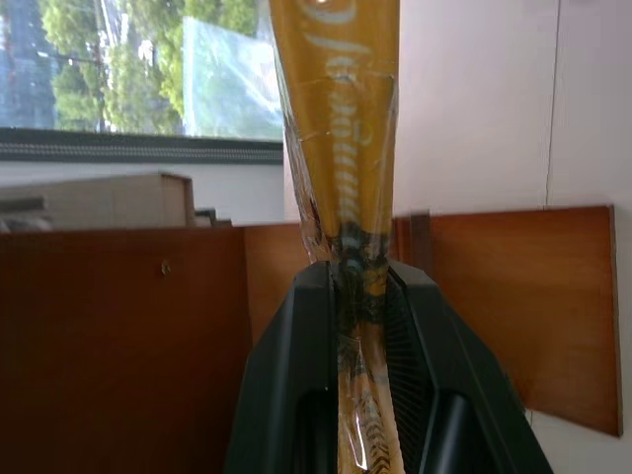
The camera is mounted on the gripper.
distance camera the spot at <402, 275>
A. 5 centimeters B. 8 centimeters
B.
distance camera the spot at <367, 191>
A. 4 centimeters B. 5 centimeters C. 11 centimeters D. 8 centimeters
D.
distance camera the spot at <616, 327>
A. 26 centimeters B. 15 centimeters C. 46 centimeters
A.
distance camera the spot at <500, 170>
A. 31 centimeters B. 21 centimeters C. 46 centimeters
A.
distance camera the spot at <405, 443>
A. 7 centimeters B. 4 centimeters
A.
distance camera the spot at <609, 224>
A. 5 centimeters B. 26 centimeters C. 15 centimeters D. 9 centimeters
B.
